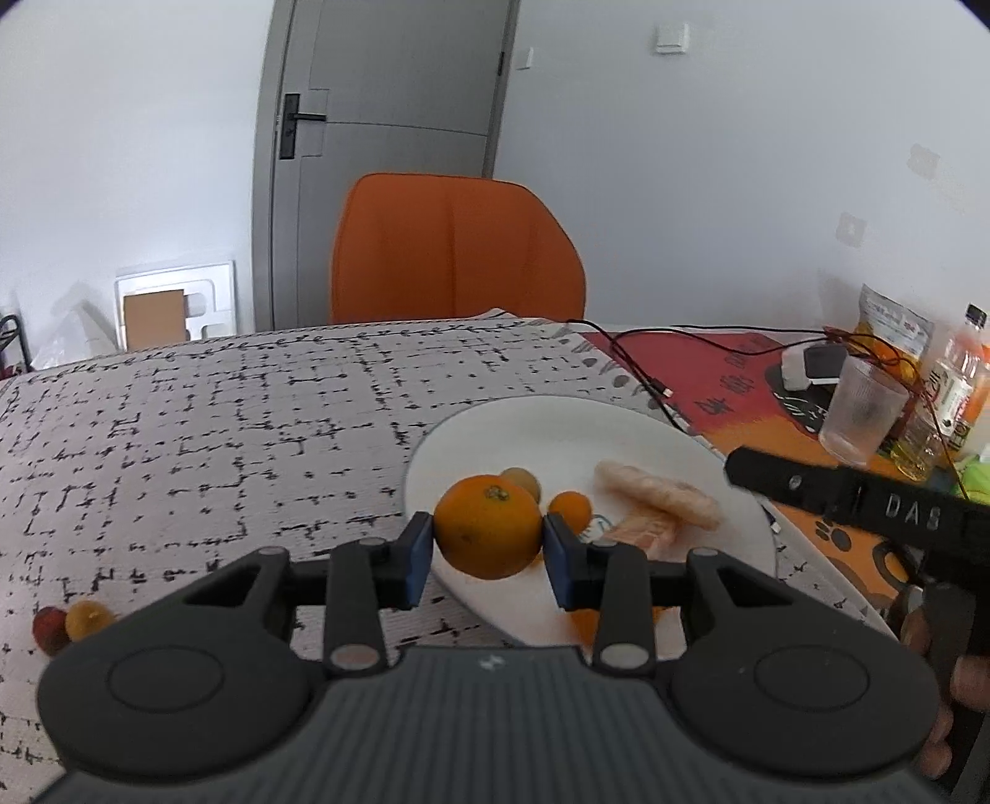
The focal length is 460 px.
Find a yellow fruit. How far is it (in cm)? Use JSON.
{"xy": [486, 520], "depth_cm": 12.6}
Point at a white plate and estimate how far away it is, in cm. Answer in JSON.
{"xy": [555, 436], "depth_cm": 30.2}
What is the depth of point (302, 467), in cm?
26.5
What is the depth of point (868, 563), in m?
0.260
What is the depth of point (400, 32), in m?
1.159
